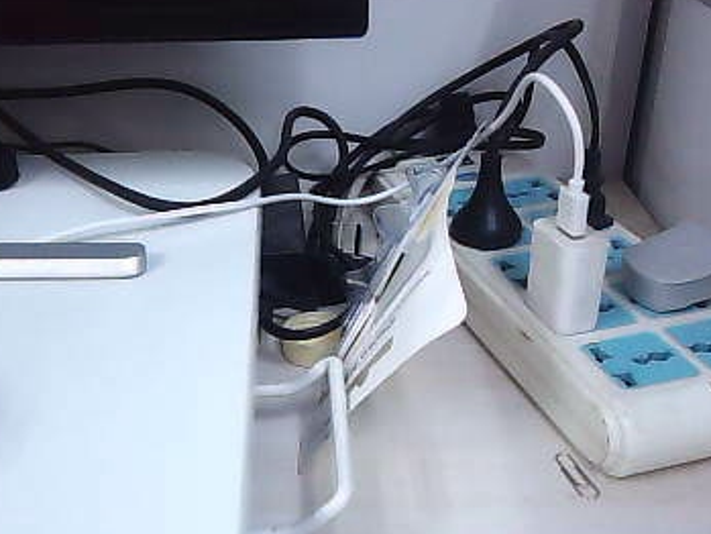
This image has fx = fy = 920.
Give the depth of the point at (188, 482) relative to the camera.
Answer:
Around 27.2 cm.
Point to a power strip.
Answer:
(642, 347)
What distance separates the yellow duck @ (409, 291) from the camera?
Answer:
I can't tell, because I don't see any yellow duck.
